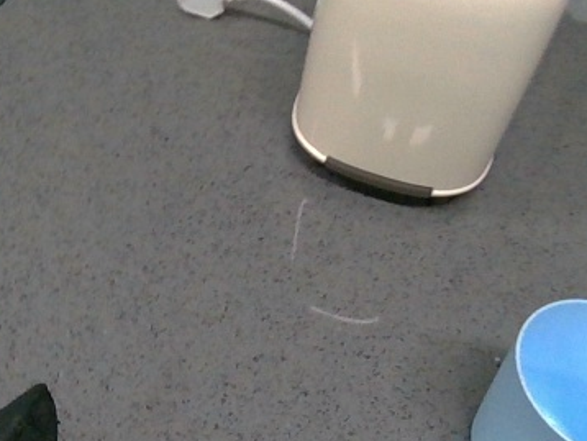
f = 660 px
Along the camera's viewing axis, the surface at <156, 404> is 0.323 m out.
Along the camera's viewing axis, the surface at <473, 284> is 0.404 m out.
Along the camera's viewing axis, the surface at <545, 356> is 0.315 m out.
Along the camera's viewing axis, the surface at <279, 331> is 0.362 m out.
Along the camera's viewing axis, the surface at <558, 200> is 0.465 m out.
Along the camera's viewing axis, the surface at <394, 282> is 0.396 m out.
